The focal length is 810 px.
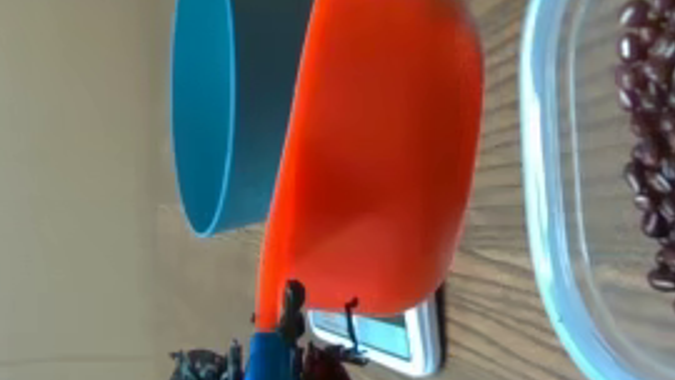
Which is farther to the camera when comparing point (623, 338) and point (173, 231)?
point (173, 231)

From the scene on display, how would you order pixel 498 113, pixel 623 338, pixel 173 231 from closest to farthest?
pixel 623 338 < pixel 498 113 < pixel 173 231

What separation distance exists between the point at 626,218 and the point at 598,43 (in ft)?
0.145

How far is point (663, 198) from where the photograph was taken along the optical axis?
0.672 ft

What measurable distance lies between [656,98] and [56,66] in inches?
42.04

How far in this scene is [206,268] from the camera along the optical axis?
0.890 meters

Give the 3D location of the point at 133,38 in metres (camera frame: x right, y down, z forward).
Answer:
(-0.306, -0.226, 1.184)

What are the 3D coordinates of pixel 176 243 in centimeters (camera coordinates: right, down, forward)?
(-20.8, 6.7, 104.6)

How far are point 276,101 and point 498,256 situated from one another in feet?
0.400

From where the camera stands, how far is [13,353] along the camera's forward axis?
1154 mm

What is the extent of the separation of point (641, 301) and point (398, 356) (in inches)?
9.01

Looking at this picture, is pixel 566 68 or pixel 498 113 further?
pixel 498 113

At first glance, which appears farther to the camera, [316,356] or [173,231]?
[173,231]

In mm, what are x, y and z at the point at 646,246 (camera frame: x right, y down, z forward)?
(76, 13, 208)

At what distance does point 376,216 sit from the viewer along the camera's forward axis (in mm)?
124

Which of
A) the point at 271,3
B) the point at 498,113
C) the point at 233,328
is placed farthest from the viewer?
the point at 233,328

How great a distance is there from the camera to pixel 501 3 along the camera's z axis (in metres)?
0.352

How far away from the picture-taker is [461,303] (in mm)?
392

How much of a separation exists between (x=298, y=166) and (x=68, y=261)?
1.130m

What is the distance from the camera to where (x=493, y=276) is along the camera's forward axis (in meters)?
0.366

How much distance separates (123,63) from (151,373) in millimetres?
463

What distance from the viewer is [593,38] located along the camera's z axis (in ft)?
0.672

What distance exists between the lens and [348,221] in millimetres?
123
